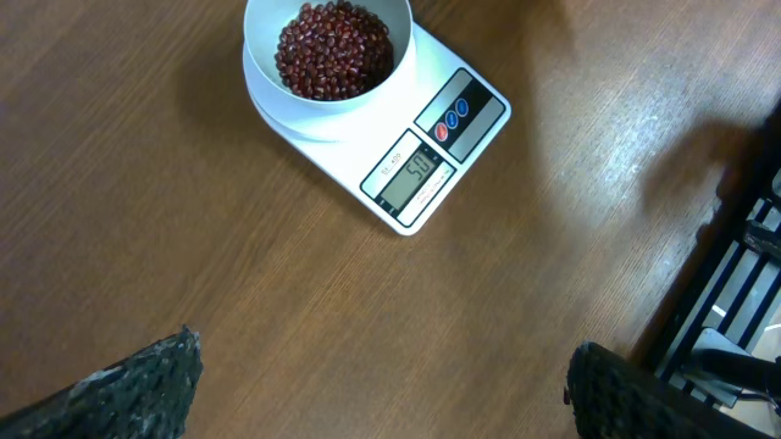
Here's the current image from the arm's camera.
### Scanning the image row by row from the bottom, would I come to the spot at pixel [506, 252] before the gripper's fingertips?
no

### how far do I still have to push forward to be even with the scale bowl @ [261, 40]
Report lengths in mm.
254 mm

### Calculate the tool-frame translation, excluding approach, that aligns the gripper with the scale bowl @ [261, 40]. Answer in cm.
left by 9.7 cm, up by 6.3 cm

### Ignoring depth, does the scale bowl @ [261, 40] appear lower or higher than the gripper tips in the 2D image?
higher

